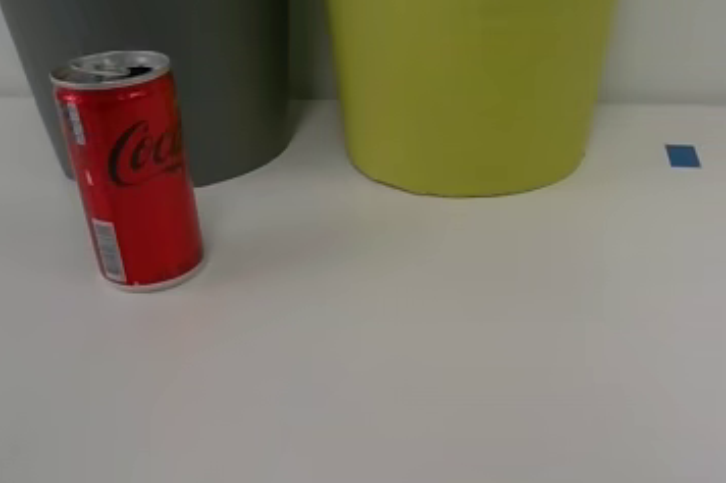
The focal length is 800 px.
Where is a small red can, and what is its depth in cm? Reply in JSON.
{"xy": [123, 129], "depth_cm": 34.5}
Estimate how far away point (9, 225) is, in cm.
45.9
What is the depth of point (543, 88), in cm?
44.5
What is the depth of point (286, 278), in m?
0.403
